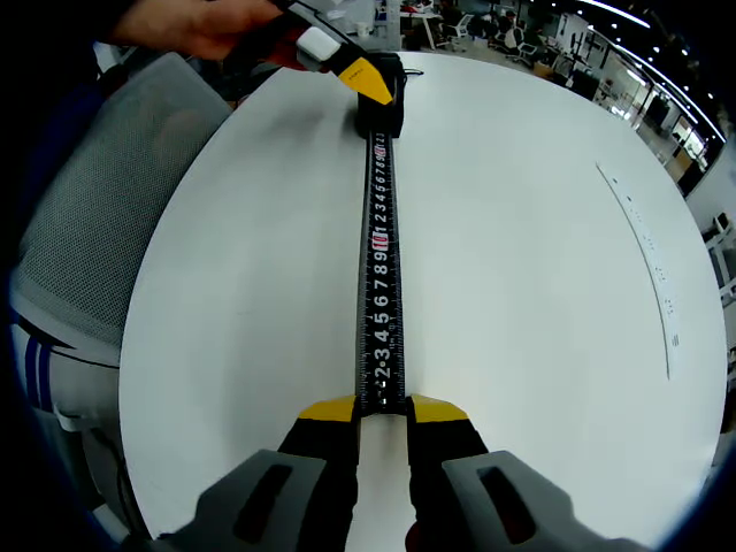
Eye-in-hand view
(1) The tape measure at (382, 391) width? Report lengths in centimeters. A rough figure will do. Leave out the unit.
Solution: 2
